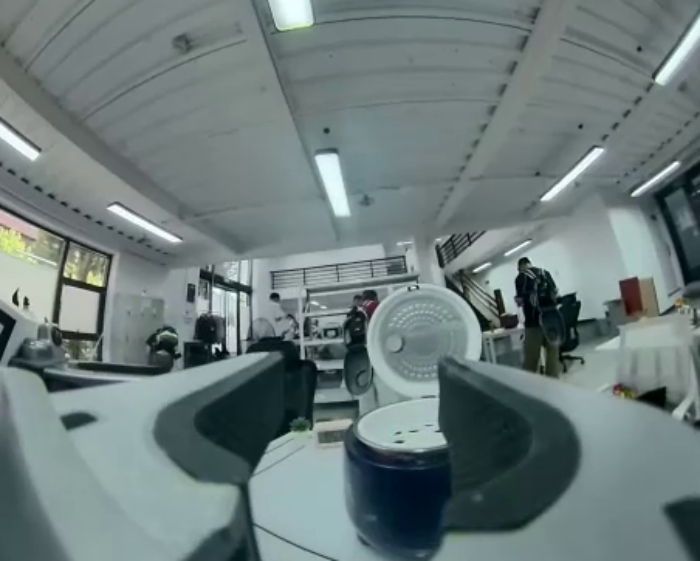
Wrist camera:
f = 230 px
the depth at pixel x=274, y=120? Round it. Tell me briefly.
5 feet from the camera.
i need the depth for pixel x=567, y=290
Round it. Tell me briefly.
Approximately 13 feet.
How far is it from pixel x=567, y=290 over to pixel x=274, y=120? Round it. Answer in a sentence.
My estimate is 20 feet.
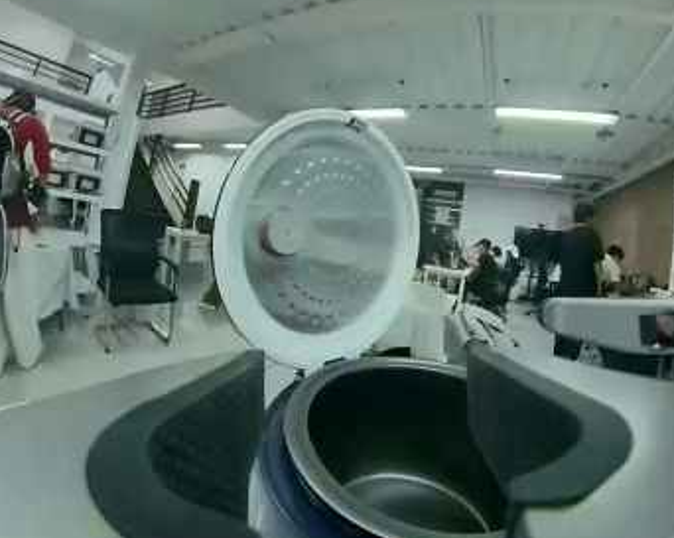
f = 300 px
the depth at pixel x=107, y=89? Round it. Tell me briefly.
17 feet from the camera.
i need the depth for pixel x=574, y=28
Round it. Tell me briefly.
Approximately 4 feet.
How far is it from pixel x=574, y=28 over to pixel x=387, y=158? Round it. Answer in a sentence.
My estimate is 8 feet.
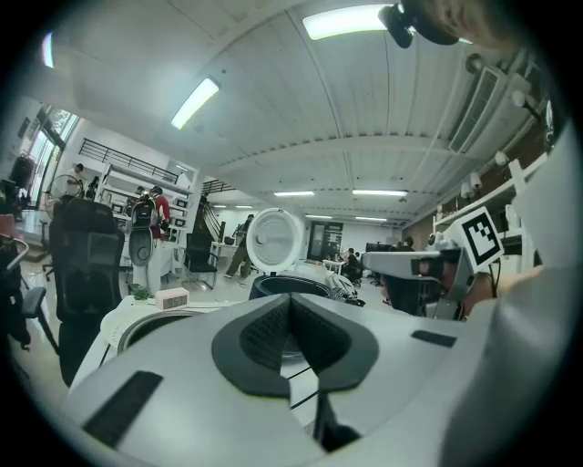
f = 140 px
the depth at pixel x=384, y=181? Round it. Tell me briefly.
9 feet from the camera.
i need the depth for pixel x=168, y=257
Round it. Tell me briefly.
Approximately 6 feet.
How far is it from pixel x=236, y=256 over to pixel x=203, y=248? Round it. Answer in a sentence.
My estimate is 3 feet.
